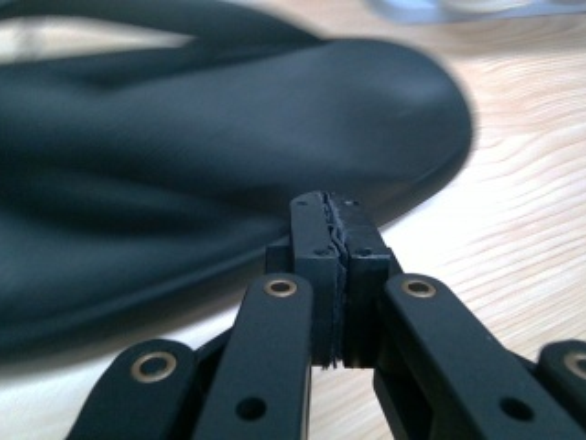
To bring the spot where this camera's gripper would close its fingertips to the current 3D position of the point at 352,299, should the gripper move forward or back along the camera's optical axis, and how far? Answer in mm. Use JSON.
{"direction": "back", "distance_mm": 34}

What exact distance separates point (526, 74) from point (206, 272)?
0.254m

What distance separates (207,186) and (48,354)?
0.225 feet

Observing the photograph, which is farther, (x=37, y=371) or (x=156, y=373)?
(x=37, y=371)

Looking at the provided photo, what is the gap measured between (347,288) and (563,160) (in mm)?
229

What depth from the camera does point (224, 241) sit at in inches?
5.36

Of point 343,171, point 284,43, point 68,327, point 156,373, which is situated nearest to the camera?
point 156,373

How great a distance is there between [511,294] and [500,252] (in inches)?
0.84

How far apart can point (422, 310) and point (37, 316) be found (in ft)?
0.314

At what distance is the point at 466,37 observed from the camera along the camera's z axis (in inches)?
10.35

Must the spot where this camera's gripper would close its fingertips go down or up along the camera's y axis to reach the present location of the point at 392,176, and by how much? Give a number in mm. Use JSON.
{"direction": "up", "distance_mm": 21}

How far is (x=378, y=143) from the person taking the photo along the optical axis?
6.97 inches

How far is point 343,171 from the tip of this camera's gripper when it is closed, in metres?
0.057

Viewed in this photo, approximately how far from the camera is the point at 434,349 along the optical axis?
0.058m

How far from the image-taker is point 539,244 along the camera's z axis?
0.211 m

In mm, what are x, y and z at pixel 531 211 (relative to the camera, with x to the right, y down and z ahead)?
(130, -5, 219)

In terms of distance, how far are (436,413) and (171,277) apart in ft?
0.308

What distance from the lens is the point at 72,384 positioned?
0.413 ft

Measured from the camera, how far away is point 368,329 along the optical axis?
0.081 m

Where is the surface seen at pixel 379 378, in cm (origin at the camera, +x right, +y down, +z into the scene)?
(1.7, 3.0, 7.6)

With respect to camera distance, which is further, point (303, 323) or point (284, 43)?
point (284, 43)

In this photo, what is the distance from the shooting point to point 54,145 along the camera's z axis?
117 millimetres

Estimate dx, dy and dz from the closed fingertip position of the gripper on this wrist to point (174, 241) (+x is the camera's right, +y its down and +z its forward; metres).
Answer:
(-0.047, 0.005, 0.020)

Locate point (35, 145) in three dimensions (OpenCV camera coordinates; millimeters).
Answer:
(-76, -22, 116)

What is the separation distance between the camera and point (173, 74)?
15.7cm

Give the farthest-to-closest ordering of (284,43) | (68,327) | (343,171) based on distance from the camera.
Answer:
(284,43)
(343,171)
(68,327)

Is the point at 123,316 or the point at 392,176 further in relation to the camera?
the point at 392,176
